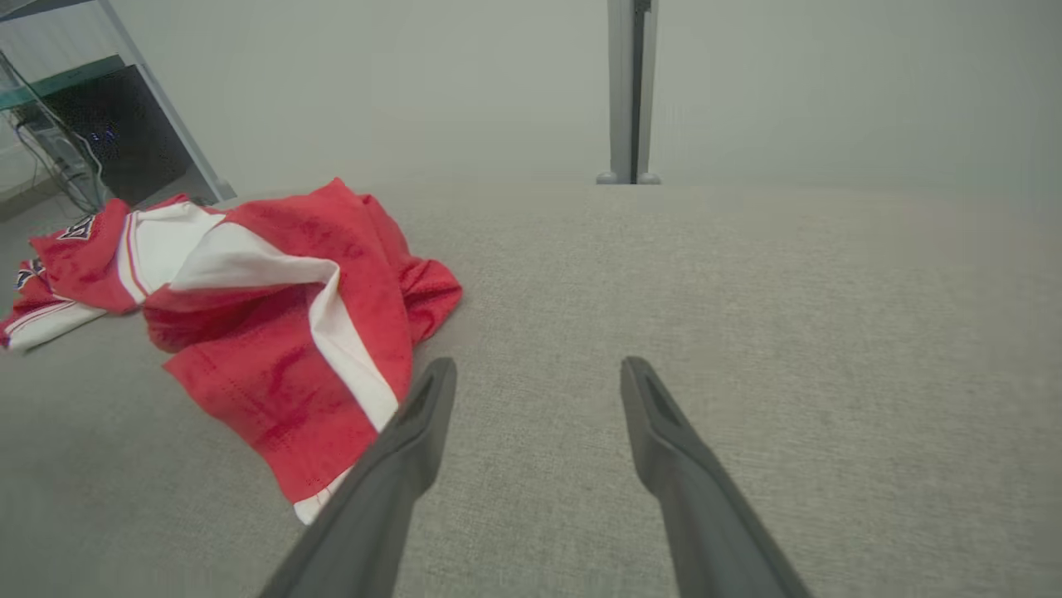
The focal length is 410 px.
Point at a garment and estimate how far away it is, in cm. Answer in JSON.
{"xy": [300, 304], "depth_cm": 22.3}
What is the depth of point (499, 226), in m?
0.37
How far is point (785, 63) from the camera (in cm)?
54.6
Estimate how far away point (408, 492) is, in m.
0.07
